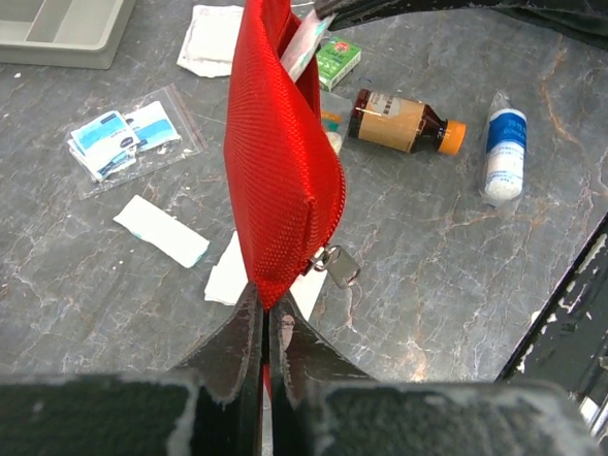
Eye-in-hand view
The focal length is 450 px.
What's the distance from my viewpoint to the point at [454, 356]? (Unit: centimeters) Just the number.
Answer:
34.9
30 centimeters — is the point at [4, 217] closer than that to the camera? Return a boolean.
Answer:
False
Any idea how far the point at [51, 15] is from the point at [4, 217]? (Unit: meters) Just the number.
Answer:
0.244
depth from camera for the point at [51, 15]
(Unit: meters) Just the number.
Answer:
0.481
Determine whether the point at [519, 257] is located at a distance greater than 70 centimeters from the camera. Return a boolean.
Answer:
False
